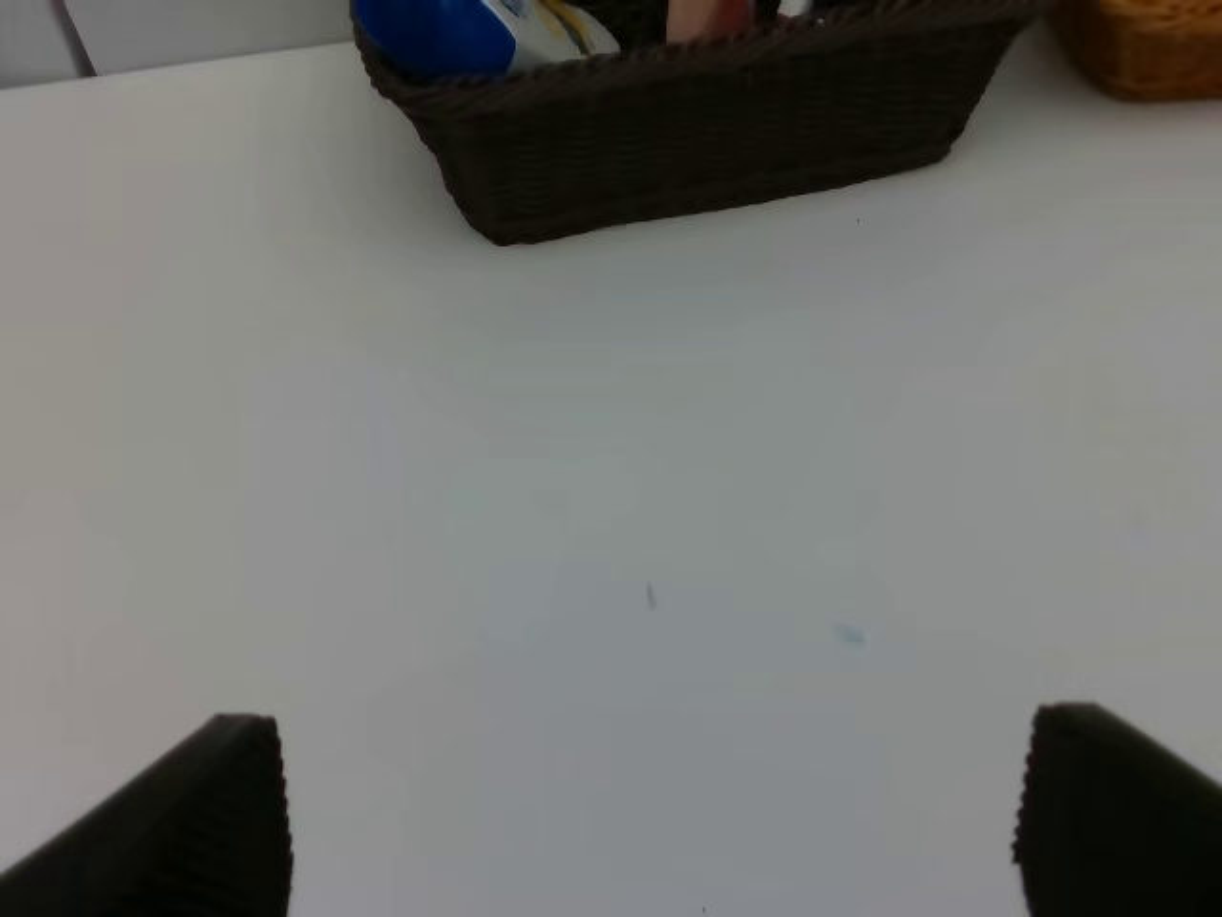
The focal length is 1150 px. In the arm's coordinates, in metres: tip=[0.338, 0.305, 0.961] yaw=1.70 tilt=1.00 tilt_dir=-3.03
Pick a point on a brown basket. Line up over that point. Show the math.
Brown basket: at (837, 96)
Going straight down, the gripper lands: below the picture
Gap right in the picture ≈ 0.097 m
Gap up in the picture ≈ 0.364 m
Picture right, in the arm's axes = (cos(yaw), sin(yaw)) = (cos(1.70), sin(1.70)) = (-0.129, 0.992)
Picture up, in the arm's axes = (-sin(yaw), cos(yaw)) = (-0.992, -0.129)
Move = gap right × picture right + gap up × picture up = 0.097 × (-0.129, 0.992) + 0.364 × (-0.992, -0.129) = (-0.374, 0.049) m
Target = tip + move = (0.338, 0.305) + (-0.374, 0.049) = (-0.036, 0.354) m
Length of the move = √((-0.374)² + 0.049²) = 0.377 m
Lined up to begin with (within 0.02 m)? 0.377 ≥ 0.02, so no
